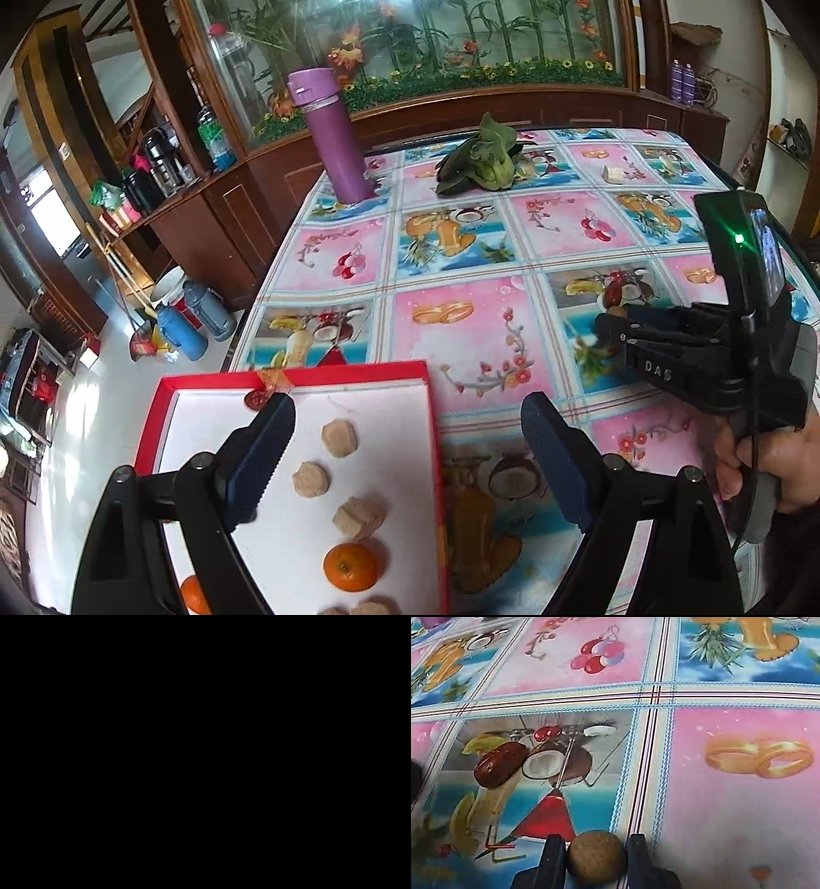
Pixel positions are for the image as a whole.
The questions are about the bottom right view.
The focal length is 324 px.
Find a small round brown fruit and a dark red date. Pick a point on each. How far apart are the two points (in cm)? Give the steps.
Small round brown fruit: pixel (596, 856), depth ≈ 11.3 cm
Dark red date: pixel (498, 763), depth ≈ 18.2 cm
Offset in the image plane ≈ 6.6 cm
Depth offset = 18.2 - 11.3 = 6.9 cm
Distance = √(offset in the image plane² + depth offset²) = √(6.6² + 6.9²) = 9.5 cm
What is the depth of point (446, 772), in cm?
19.4
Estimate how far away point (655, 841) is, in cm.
12.9
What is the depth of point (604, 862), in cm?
11.2
